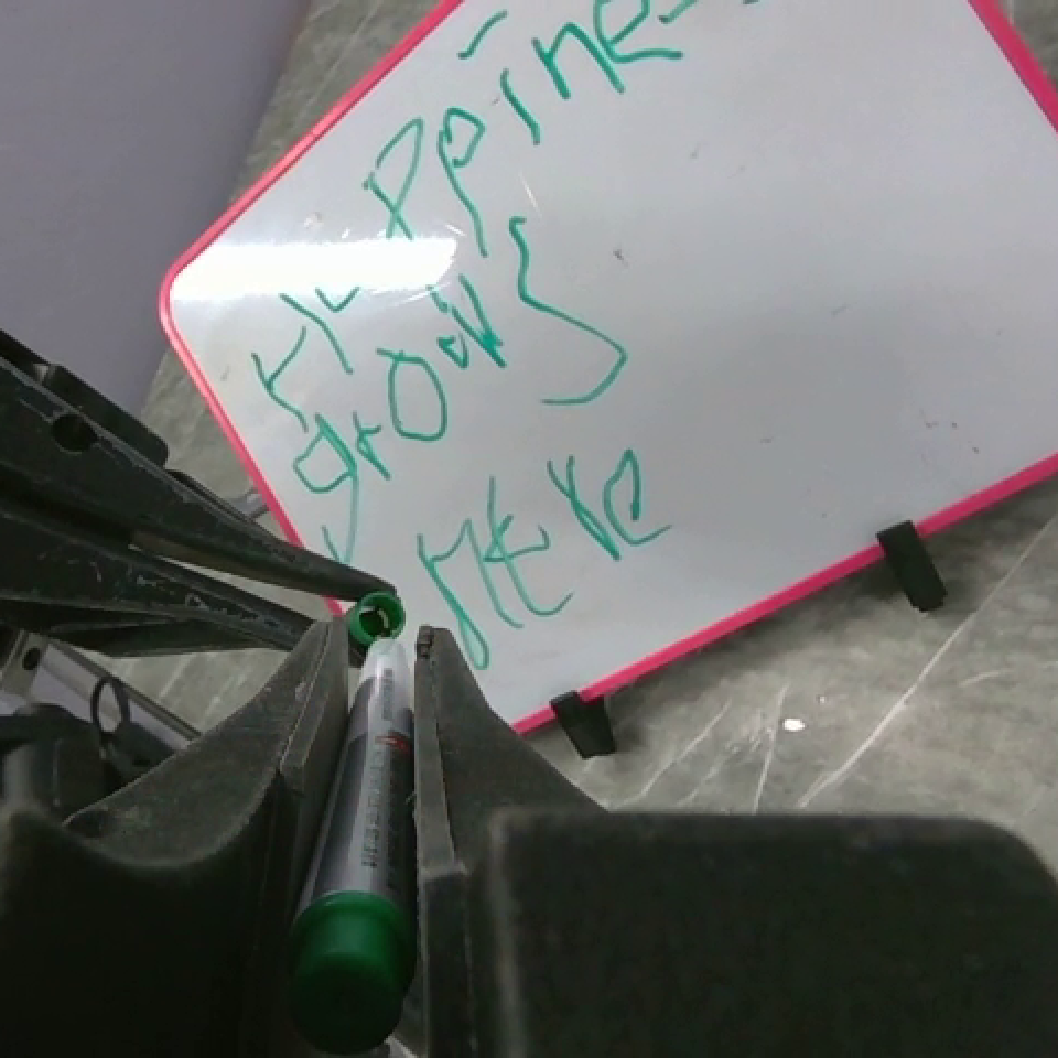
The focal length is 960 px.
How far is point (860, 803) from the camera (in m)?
0.361
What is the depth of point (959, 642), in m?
0.357
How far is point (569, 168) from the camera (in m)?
0.378
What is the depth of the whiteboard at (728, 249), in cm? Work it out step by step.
Actual span ≈ 34.9 cm
Opposite edges: (258, 481), (1051, 91)
Apparent span = sqrt((1051 - 258)^2 + (481 - 91)^2) = 884 px
Distance = focal length * actual span / apparent span = 960 * 34.9 / 884 = 37.9 cm
